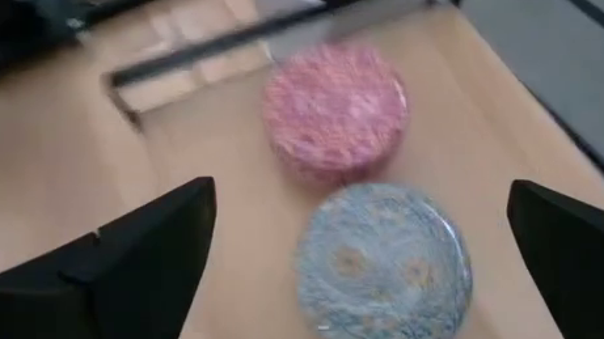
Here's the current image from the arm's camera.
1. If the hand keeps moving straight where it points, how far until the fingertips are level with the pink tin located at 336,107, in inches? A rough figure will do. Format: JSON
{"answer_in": 3}
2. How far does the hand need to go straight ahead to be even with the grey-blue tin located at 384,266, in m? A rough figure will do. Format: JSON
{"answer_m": 0.02}
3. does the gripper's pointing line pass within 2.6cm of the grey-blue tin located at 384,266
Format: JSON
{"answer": false}
